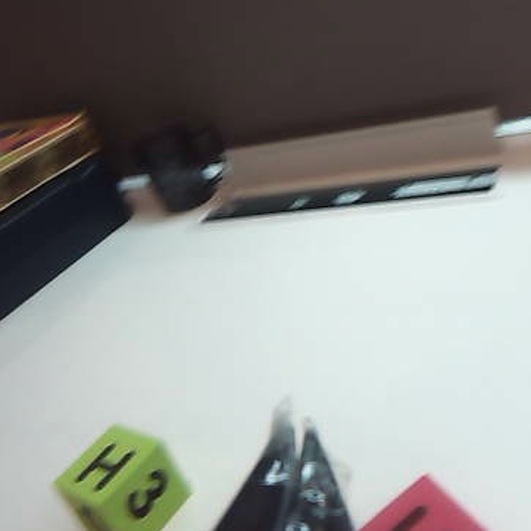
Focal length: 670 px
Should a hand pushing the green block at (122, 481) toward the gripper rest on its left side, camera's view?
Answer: yes
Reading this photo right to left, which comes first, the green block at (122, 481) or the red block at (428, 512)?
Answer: the red block
